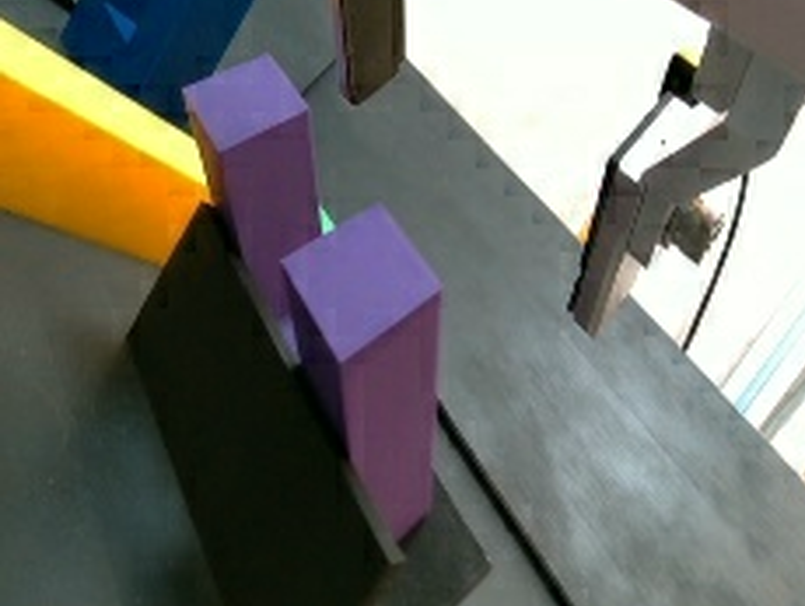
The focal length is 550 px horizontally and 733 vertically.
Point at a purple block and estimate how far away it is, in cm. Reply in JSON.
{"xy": [250, 124], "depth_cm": 16.7}
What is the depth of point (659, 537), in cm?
35.6
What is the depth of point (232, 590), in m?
0.154
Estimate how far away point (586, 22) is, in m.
0.638
